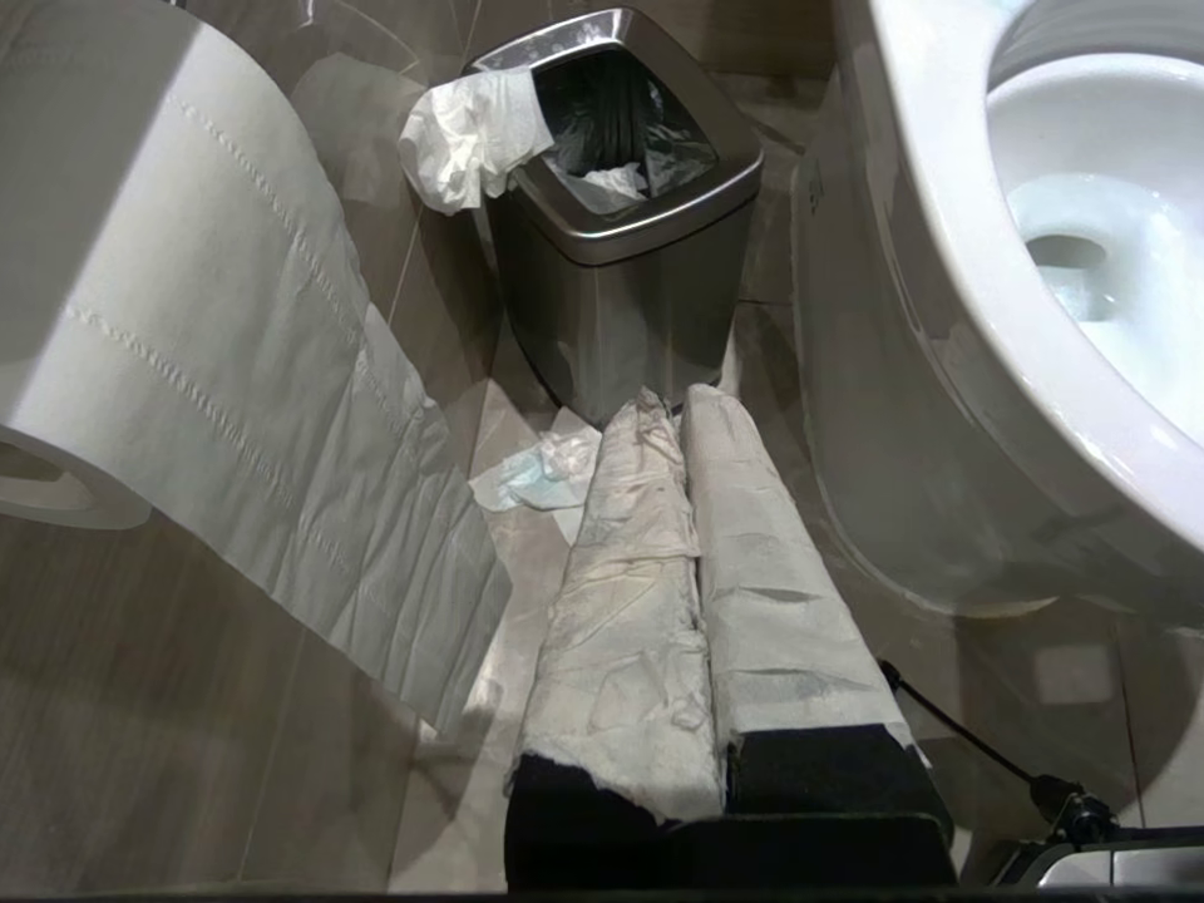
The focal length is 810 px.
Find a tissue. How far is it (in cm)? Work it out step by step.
Pixel: (473, 129)
Edges: (402, 165), (543, 118)
Span in pixels = sqrt((543 - 402)^2 + (165 - 118)^2) = 149 px
Real span ≈ 10.5 cm
Distance from the camera = focal length * real span / span in pixels = 810 * 10.5 / 149 = 57.1 cm
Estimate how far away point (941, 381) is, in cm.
48.0
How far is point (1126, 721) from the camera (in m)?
0.694
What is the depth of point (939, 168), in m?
0.426
